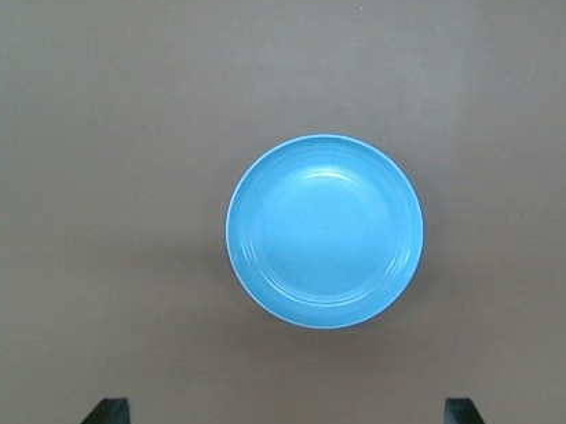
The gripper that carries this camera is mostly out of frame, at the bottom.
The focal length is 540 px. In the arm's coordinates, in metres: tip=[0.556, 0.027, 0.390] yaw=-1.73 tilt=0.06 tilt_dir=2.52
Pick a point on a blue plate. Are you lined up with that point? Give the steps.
Blue plate: pixel (325, 215)
Spot straight below the gripper: (322, 215)
Error right in the picture ≈ 0.003 m
Error up in the picture ≈ 0.000 m
Picture right, in the arm's axes = (cos(yaw), sin(yaw)) = (cos(-1.73), sin(-1.73)) = (-0.159, -0.987)
Picture up, in the arm's axes = (-sin(yaw), cos(yaw)) = (0.987, -0.159)
Move = error right * picture right + error up * picture up = 0.003 * (-0.159, -0.987) + 0.000 * (0.987, -0.159) = (0.000, -0.003) m
Goal = tip + move = (0.556, 0.027) + (0.000, -0.003) = (0.556, 0.024) m
Distance to move = sqrt(0.000^2 + (-0.003)^2) = 0.003 m
Lined up (within 0.02 m)? 0.003 < 0.02, so yes
